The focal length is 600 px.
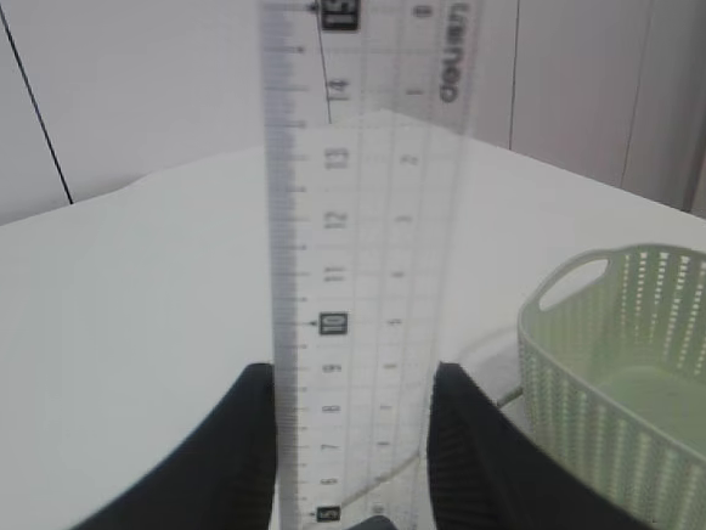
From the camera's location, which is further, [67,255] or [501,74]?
[501,74]

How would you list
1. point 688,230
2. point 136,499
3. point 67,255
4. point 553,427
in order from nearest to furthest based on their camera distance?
point 136,499 < point 553,427 < point 688,230 < point 67,255

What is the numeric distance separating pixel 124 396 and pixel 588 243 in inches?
16.76

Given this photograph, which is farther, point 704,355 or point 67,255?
point 67,255

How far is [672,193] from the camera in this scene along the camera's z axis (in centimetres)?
162.7

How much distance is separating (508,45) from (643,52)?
1.354ft

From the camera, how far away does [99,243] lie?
0.65 m

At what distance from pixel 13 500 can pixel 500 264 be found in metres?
0.42

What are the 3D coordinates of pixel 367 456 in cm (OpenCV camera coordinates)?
(0.3, 4.0, 12.5)

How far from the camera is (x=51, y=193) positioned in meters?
0.74

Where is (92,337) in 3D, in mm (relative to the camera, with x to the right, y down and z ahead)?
(-222, 62, 510)

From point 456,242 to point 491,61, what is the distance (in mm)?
560

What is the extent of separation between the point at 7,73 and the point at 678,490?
2.359ft

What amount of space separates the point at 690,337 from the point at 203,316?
372 millimetres

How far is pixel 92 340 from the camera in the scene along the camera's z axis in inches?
19.96

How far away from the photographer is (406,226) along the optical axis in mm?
99

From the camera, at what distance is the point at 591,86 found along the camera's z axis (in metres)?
1.22

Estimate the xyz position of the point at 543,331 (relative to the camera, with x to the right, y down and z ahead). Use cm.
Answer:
(11.5, 4.0, 36.4)

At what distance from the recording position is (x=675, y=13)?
4.109ft

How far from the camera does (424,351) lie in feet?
0.37

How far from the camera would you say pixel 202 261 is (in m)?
0.60

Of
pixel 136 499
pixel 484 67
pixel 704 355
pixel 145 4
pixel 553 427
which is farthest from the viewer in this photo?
pixel 484 67

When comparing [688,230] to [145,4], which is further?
[145,4]
